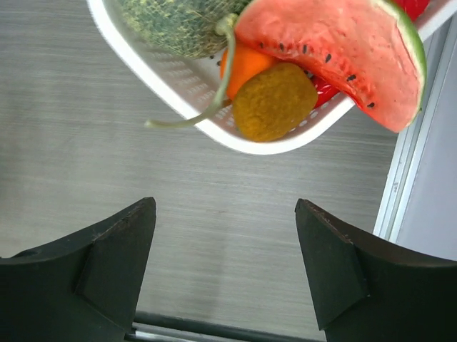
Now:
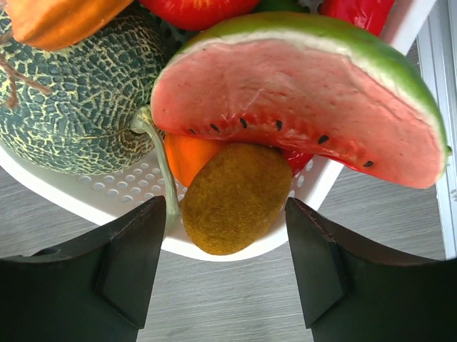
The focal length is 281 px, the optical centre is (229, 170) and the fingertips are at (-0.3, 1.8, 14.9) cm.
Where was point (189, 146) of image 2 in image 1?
[250, 57]
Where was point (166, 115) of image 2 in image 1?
[250, 25]
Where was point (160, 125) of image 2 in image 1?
[238, 33]
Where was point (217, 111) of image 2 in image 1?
[290, 34]
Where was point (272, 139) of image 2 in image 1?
[318, 68]
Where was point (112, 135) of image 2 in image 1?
[208, 21]
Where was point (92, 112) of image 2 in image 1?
out of view
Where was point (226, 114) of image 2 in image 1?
[296, 38]
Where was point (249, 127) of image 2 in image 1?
[306, 54]
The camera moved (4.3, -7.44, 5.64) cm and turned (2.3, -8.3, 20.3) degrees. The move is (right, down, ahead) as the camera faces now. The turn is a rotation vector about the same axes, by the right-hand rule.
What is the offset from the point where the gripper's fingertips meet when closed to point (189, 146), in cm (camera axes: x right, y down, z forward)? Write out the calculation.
Same point in image 1: (250, 57)
Lens distortion: small
Corrected for the turn = (250, 57) rotated by (-2.3, 8.3, -20.3) degrees = (251, 61)
Shift in y = 61 - 146 = -85 px
Pixels from centre = 61 - 170 = -109 px
Depth = (focal length · move down - pixels from centre · move ahead) / shift = (281 · (-7.44) - (-109) · 5.64) / (-85) = (-2090.64 - (-614.76)) / (-85) = -1475.88 / (-85) = 17.4 cm
Right of the camera = (x - centre x) · depth / focal length = (189 - 229) · 17.4 / 281 = -2.5 cm
Down from the camera = (y - centre y) · depth / focal length = (146 - 170) · 17.4 / 281 = -1.5 cm
From the fingertips = (right, down, depth) - fingertips = (-2.5, -1.5, 17.4) - (-0.3, 1.8, 14.9) = (-2.2, -3.3, 2.5) cm
If I closed now, would that point be between the fingertips? no
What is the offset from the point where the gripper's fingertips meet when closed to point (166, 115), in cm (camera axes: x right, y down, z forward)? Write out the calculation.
Same point in image 1: (250, 25)
Lens distortion: small
Corrected for the turn = (250, 25) rotated by (-2.3, 8.3, -20.3) degrees = (240, 32)
Shift in y = 32 - 115 = -83 px
Pixels from centre = 32 - 170 = -138 px
Depth = (focal length · move down - pixels from centre · move ahead) / shift = (281 · (-7.44) - (-138) · 5.64) / (-83) = (-2090.64 - (-778.32)) / (-83) = -1312.32 / (-83) = 15.8 cm
Right of the camera = (x - centre x) · depth / focal length = (166 - 229) · 15.8 / 281 = -3.5 cm
Down from the camera = (y - centre y) · depth / focal length = (115 - 170) · 15.8 / 281 = -3.1 cm
From the fingertips = (right, down, depth) - fingertips = (-3.5, -3.1, 15.8) - (-0.3, 1.8, 14.9) = (-3.2, -4.9, 0.9) cm
If I closed now, would that point be between the fingertips? no
